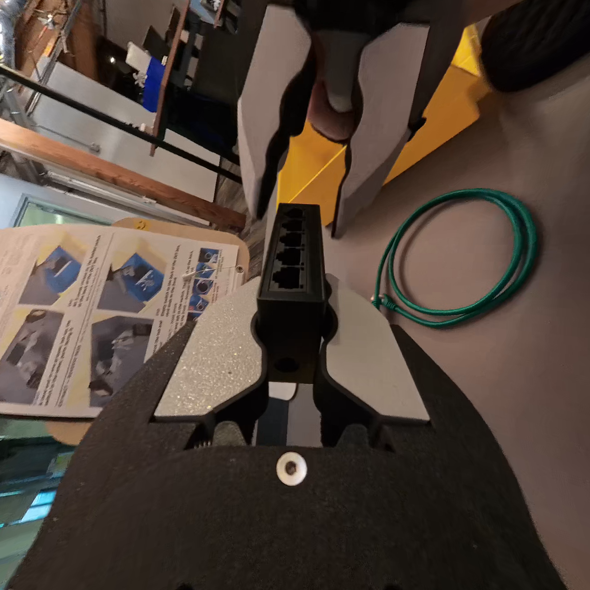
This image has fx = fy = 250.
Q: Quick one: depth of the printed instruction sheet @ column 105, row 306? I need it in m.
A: 0.371 meters or so.
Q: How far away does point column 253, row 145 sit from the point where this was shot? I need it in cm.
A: Somewhere near 12.1 centimeters.
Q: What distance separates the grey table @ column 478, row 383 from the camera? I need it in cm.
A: Somewhere near 22.7 centimeters.
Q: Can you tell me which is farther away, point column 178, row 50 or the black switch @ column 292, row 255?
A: That would be point column 178, row 50.
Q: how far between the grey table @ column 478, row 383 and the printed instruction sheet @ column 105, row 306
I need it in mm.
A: About 479 millimeters, straight-line.
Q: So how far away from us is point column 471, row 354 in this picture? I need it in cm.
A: I'd say 23.6 centimeters.
